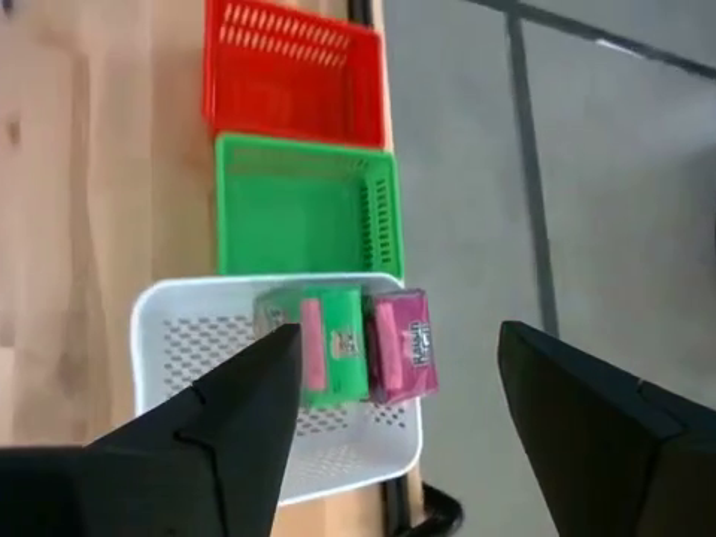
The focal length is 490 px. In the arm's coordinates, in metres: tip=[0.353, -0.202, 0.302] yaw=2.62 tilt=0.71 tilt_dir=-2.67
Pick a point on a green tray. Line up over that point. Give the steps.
Green tray: pixel (306, 194)
Spot straight below the gripper: (215, 368)
Offset right in the picture ~ 0.069 m
Offset up in the picture ~ 0.154 m
Picture right, in the arm's axes = (cos(yaw), sin(yaw)) = (cos(2.62), sin(2.62)) = (-0.867, 0.498)
Picture up, in the arm's axes = (-sin(yaw), cos(yaw)) = (-0.498, -0.867)
Move = offset right * picture right + offset up * picture up = 0.069 * (-0.867, 0.498) + 0.154 * (-0.498, -0.867) = (-0.137, -0.099) m
Goal = tip + move = (0.353, -0.202) + (-0.137, -0.099) = (0.216, -0.301) m
Distance to move = sqrt((-0.137)**2 + (-0.099)**2) = 0.169 m
Lined up to begin with (within 0.02 m)? 0.169 >= 0.02, so no
